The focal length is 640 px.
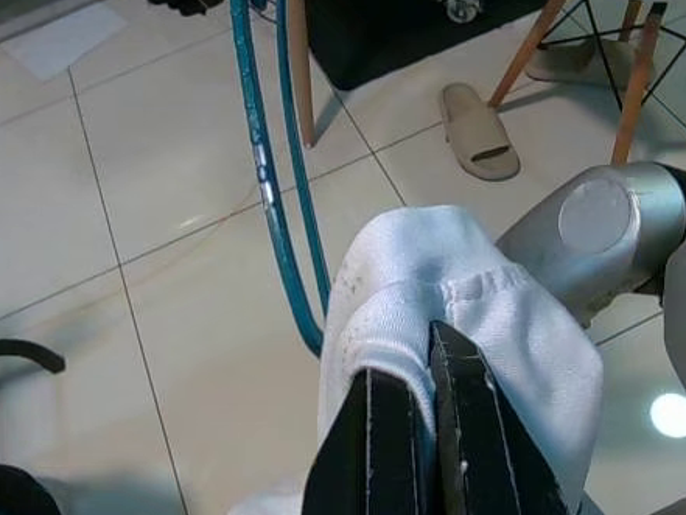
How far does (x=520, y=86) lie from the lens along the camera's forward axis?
1.27 metres

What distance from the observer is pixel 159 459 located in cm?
97.5

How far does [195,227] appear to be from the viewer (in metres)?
1.21

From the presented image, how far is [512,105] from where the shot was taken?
49.26 inches

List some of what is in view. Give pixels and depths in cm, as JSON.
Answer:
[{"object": "white cloth", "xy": [469, 315], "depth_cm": 12.1}]

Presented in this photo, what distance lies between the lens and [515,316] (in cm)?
12.2

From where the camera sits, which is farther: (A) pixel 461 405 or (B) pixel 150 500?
(B) pixel 150 500

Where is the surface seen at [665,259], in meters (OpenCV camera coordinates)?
(0.202, 0.001, 0.386)

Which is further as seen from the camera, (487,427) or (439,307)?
(439,307)

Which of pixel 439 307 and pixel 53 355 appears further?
pixel 53 355

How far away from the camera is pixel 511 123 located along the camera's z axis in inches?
48.19

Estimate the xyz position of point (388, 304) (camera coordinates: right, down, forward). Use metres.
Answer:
(0.008, 0.008, 0.110)

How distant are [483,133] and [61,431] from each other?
0.89 meters

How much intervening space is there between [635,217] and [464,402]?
1.109 ft

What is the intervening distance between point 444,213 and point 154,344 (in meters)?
1.02

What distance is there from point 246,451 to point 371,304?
90.7cm

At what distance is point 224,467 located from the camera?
0.95 metres

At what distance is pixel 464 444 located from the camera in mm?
74
